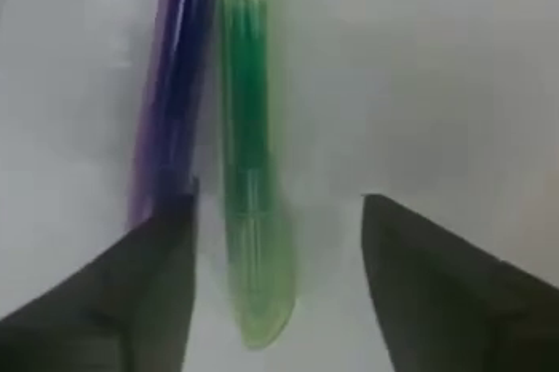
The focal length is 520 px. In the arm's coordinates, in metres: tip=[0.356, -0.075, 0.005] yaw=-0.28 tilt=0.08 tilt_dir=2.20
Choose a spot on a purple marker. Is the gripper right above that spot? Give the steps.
Purple marker: at (176, 64)
Going straight down, the gripper lands at: (281, 200)
Error right in the image ~ -0.023 m
Error up in the image ~ 0.032 m
Image right, in the arm's axes = (cos(yaw), sin(yaw)) = (cos(-0.28), sin(-0.28)) = (0.961, -0.276)
Image up, in the arm's axes = (-sin(yaw), cos(yaw)) = (0.276, 0.961)
Move = error right * image right + error up * image up = -0.023 * (0.961, -0.276) + 0.032 * (0.276, 0.961) = (-0.013, 0.037) m
Goal = tip + move = (0.356, -0.075) + (-0.013, 0.037) = (0.343, -0.038) m
Distance to move = sqrt((-0.013)**2 + 0.037**2) = 0.039 m
Lined up (within 0.02 m)? 0.039 >= 0.02, so no
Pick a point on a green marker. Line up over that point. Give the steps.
Green marker: at (254, 142)
Going straight down, the gripper lands at: (281, 200)
Error right in the image ~ -0.006 m
Error up in the image ~ 0.015 m
Image right, in the arm's axes = (cos(yaw), sin(yaw)) = (cos(-0.28), sin(-0.28)) = (0.961, -0.276)
Image up, in the arm's axes = (-sin(yaw), cos(yaw)) = (0.276, 0.961)
Move = error right * image right + error up * image up = -0.006 * (0.961, -0.276) + 0.015 * (0.276, 0.961) = (-0.002, 0.016) m
Goal = tip + move = (0.356, -0.075) + (-0.002, 0.016) = (0.354, -0.059) m
Distance to move = sqrt((-0.002)**2 + 0.016**2) = 0.016 m
Lined up already (within 0.02 m)? 0.016 < 0.02, so yes
